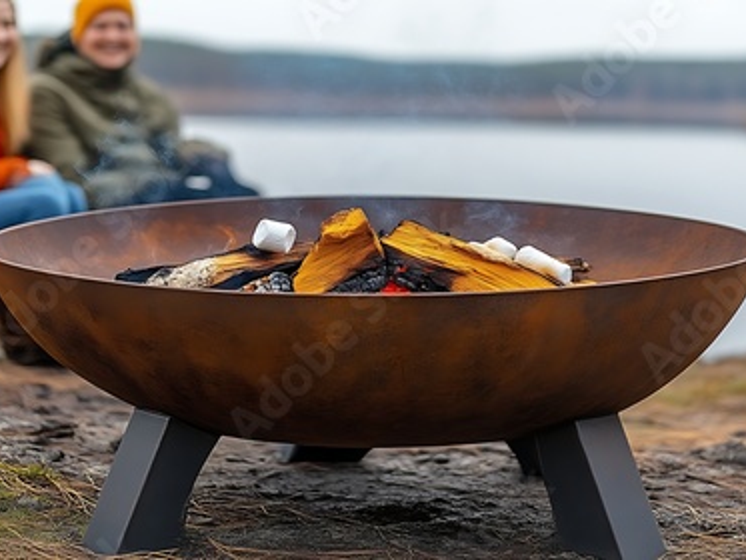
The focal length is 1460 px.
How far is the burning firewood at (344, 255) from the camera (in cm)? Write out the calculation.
Edges: (293, 289), (377, 234)
True size ≈ 18.2 cm
Apparent size = √((377 − 293)² + (289 − 234)²) = 100 px
Distance from the camera = focal length × true size ÷ apparent size = 1460 × 18.2 ÷ 100 = 265.7 cm
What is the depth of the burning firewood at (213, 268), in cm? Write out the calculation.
Edges: (125, 282), (311, 244)
True size ≈ 36.0 cm
Apparent size = √((311 − 125)² + (282 − 244)²) = 190 px
Distance from the camera = focal length × true size ÷ apparent size = 1460 × 36.0 ÷ 190 = 276.6 cm
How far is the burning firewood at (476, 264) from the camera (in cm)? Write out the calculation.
Edges: (402, 221), (551, 288)
True size ≈ 29.8 cm
Apparent size = √((551 − 402)² + (288 − 221)²) = 163 px
Distance from the camera = focal length × true size ÷ apparent size = 1460 × 29.8 ÷ 163 = 266.9 cm
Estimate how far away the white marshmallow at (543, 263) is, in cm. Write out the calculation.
Edges: (516, 251), (572, 277)
True size ≈ 11.6 cm
Apparent size = √((572 − 516)² + (277 − 251)²) = 62 px
Distance from the camera = focal length × true size ÷ apparent size = 1460 × 11.6 ÷ 62 = 273.2 cm
